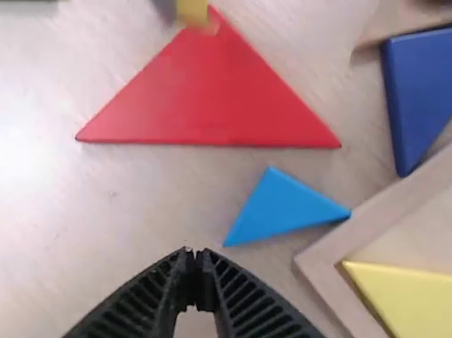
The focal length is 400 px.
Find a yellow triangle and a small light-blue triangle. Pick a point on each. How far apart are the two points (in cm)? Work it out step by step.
Yellow triangle: at (441, 329), depth ≈ 14.3 cm
Small light-blue triangle: at (286, 208), depth ≈ 14.8 cm
Offset across the image ≈ 6.9 cm
Depth offset = 14.8 - 14.3 = 0.5 cm
Distance = √(offset across the image² + depth offset²) = √(6.9² + 0.5²) = 6.9 cm
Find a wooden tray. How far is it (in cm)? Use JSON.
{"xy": [343, 255], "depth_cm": 14.9}
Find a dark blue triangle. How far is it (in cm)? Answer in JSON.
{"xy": [441, 80], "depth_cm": 14.2}
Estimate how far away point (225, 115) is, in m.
0.148
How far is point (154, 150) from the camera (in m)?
0.154
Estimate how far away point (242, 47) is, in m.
0.147
